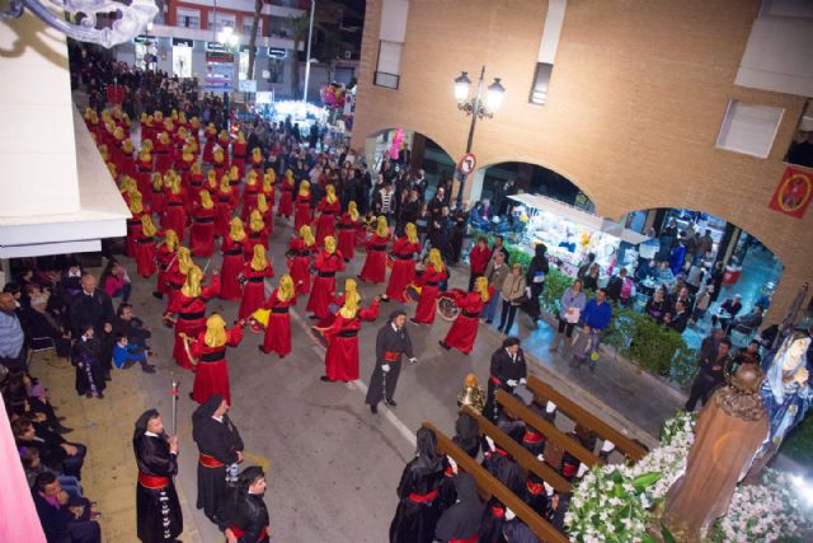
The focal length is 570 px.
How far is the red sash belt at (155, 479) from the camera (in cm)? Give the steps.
Opposite edges: (137, 477), (168, 484)
Physical size ≈ 31.5 cm
Size in pixels = √((168 - 137)² + (484 - 477)²) = 32 px
Depth = focal length × physical size / size in pixels = 570 × 31.5 / 32 = 561.1 cm
